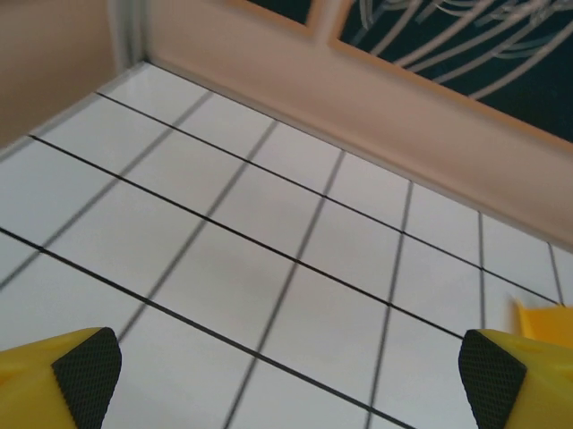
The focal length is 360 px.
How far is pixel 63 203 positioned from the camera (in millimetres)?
326

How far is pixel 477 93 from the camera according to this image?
16.15 inches

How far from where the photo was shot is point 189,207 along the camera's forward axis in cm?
35.8

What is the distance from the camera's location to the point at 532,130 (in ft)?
1.363

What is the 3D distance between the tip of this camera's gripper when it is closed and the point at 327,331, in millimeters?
231

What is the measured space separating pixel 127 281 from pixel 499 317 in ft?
1.205

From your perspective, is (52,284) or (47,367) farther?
(52,284)

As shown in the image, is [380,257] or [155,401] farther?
[380,257]

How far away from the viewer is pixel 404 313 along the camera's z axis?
0.344 metres

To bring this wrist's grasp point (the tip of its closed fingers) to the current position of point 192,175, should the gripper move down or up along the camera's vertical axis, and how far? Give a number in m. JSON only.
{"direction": "up", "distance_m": 0.079}

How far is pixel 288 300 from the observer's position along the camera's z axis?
32.1 centimetres

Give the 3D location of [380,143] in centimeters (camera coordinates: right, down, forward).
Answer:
(13.3, -10.2, 49.0)

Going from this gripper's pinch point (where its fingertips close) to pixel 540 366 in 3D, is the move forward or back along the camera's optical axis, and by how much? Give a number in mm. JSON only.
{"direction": "back", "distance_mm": 25}

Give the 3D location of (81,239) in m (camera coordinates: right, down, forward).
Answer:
(-0.178, 0.020, 0.309)

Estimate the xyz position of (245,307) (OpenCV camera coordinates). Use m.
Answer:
(-0.034, 0.078, 0.307)

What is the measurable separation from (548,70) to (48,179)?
522mm

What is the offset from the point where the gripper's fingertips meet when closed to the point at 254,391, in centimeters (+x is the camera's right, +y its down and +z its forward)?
(-2.4, 9.9, 17.3)

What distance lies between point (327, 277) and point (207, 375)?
0.143m

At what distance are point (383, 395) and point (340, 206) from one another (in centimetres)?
20.3

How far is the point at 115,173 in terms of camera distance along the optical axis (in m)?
0.362

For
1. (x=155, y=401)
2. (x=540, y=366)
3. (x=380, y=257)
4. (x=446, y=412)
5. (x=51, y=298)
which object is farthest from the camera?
(x=380, y=257)

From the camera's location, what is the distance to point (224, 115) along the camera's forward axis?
46.5cm

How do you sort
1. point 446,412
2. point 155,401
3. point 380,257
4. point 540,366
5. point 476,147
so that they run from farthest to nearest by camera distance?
point 476,147 → point 380,257 → point 446,412 → point 155,401 → point 540,366

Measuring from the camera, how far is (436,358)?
32.1cm

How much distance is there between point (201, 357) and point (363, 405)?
0.134 meters

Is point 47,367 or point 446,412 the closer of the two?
point 47,367

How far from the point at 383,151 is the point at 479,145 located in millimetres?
119
